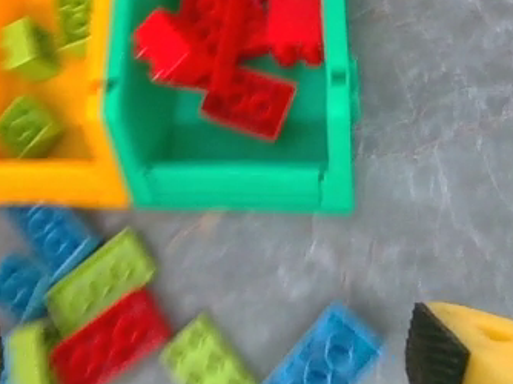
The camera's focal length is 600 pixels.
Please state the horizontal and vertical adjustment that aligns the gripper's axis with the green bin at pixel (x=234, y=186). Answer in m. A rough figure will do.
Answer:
Right 0.02m, down 0.10m
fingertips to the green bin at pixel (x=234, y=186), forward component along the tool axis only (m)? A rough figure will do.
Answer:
0.19m
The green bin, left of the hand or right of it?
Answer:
Right
